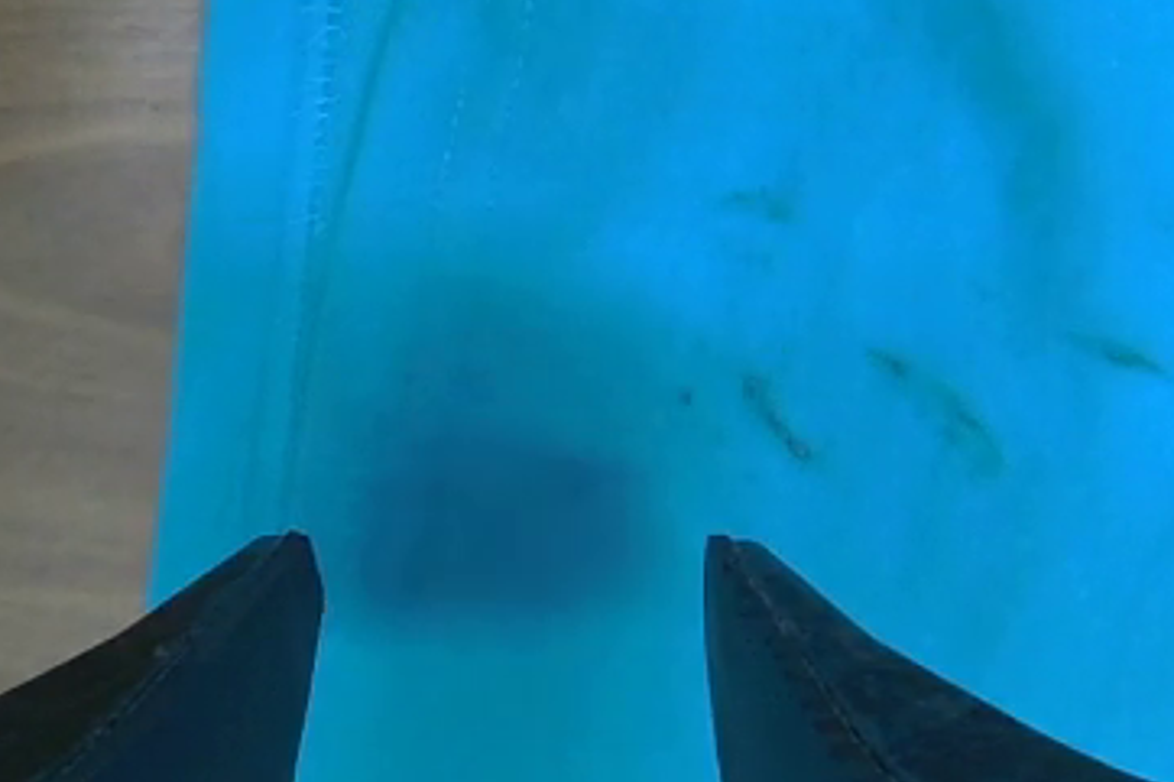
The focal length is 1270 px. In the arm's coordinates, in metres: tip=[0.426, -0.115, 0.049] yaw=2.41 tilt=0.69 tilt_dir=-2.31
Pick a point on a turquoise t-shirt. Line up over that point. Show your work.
Turquoise t-shirt: at (942, 115)
Where the gripper would land: (513, 506)
Error right in the picture ≈ 0.054 m
Error up in the picture ≈ 0.052 m
Picture right, in the arm's axes = (cos(yaw), sin(yaw)) = (cos(2.41), sin(2.41)) = (-0.744, 0.668)
Picture up, in the arm's axes = (-sin(yaw), cos(yaw)) = (-0.668, -0.744)
Move = error right * picture right + error up * picture up = 0.054 * (-0.744, 0.668) + 0.052 * (-0.668, -0.744) = (-0.075, -0.003) m
Goal = tip + move = (0.426, -0.115) + (-0.075, -0.003) = (0.351, -0.118) m
Length of the move = sqrt((-0.075)^2 + (-0.003)^2) = 0.075 m
Lined up before the move (within 0.02 m)? 0.075 >= 0.02, so no
